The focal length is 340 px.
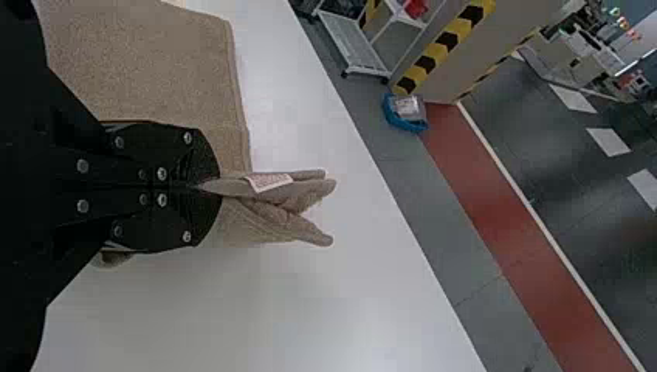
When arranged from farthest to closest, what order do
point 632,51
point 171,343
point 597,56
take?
point 632,51 > point 597,56 > point 171,343

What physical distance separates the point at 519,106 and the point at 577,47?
3.351m

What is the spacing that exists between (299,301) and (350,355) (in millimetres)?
67

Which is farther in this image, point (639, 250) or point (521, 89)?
point (521, 89)

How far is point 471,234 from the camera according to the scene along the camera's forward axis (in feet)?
6.519

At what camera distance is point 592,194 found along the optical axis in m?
3.695

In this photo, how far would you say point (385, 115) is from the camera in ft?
7.147

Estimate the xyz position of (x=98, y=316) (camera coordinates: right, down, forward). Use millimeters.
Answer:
(-159, 90, 226)

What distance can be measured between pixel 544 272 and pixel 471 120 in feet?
4.552

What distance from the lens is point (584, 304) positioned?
227.6 centimetres

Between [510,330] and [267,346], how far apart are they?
6.019ft

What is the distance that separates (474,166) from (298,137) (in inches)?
92.55

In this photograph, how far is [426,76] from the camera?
2.262 metres

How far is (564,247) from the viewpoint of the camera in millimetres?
2604

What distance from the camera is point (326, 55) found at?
7.188 ft

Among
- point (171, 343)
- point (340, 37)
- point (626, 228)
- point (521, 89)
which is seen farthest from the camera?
point (521, 89)

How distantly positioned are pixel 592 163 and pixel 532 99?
3.749ft

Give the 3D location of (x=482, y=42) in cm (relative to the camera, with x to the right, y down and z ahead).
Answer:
(97.7, -93.0, 218.9)

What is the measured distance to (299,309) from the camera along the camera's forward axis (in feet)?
0.993

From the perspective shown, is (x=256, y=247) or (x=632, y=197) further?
(x=632, y=197)

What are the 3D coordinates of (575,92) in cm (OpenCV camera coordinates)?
(483.4, -184.4, 665.3)

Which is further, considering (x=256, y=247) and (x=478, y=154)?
(x=478, y=154)

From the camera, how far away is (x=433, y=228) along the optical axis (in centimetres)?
181.9
